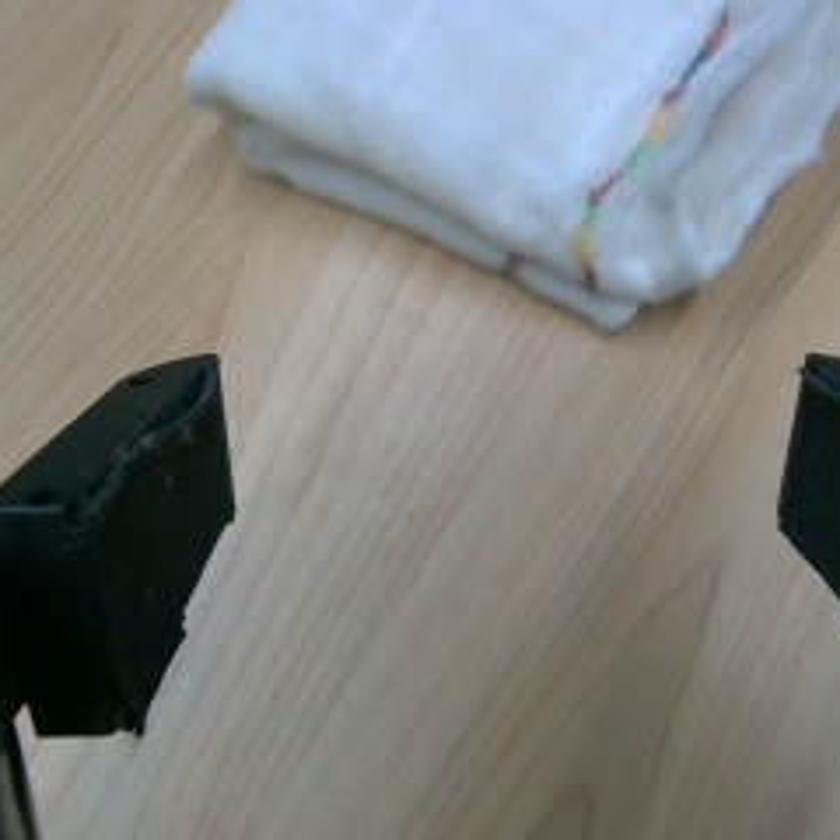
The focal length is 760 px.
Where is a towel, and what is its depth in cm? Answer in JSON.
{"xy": [575, 134], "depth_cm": 16.3}
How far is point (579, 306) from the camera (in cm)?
16.9
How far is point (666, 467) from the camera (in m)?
0.16
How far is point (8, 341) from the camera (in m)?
0.20
